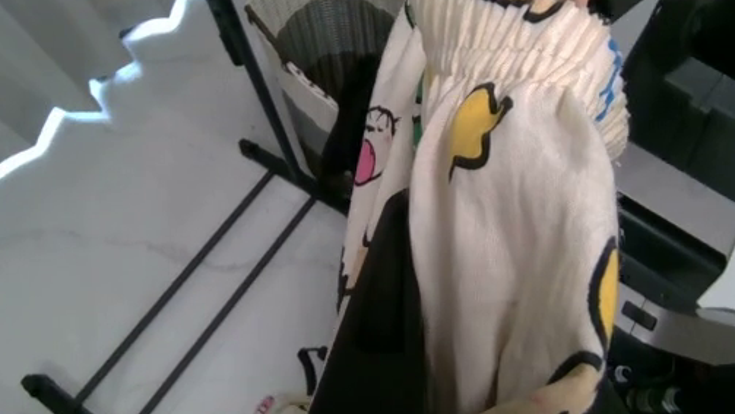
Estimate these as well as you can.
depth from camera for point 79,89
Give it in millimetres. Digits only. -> 1277
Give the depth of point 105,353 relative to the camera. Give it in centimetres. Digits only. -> 106.0
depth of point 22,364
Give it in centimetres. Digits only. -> 105.4
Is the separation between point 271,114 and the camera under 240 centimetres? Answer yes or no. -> yes
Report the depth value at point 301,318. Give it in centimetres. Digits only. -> 108.1
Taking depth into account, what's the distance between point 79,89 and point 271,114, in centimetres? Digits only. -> 62.3
